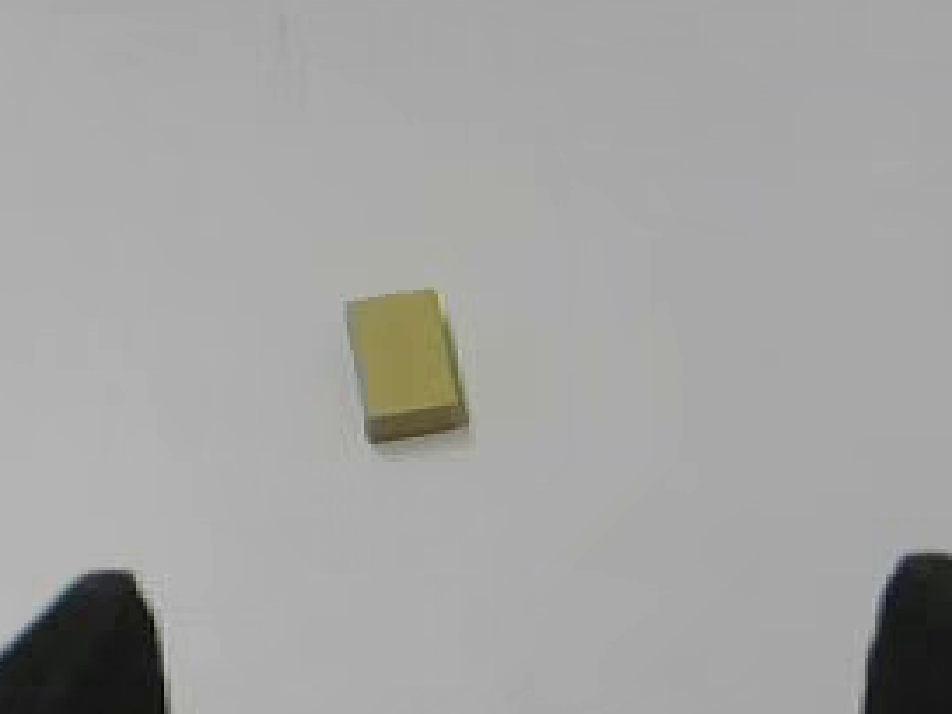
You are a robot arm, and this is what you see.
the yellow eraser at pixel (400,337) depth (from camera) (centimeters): 38
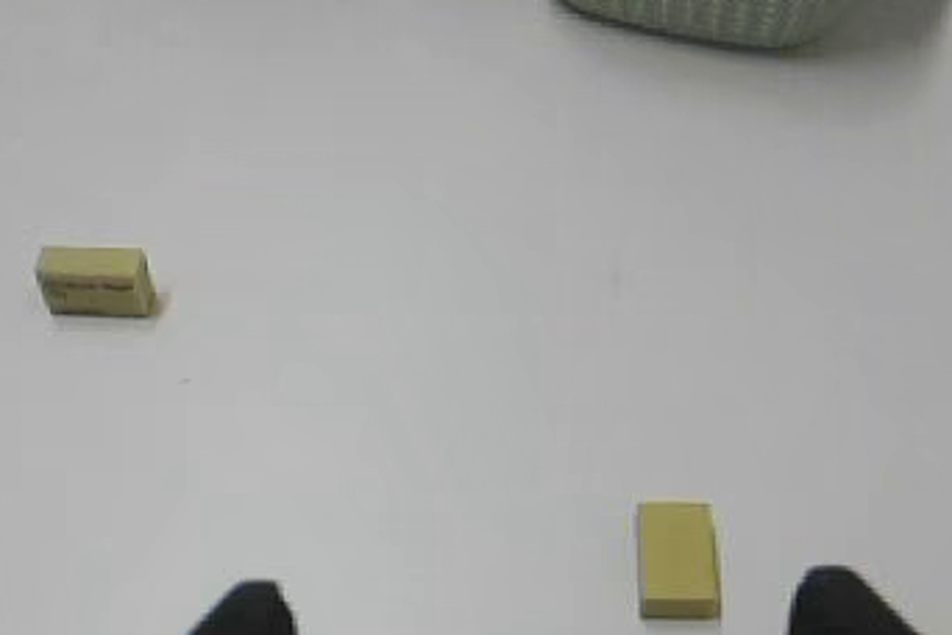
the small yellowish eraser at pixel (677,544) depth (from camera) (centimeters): 38
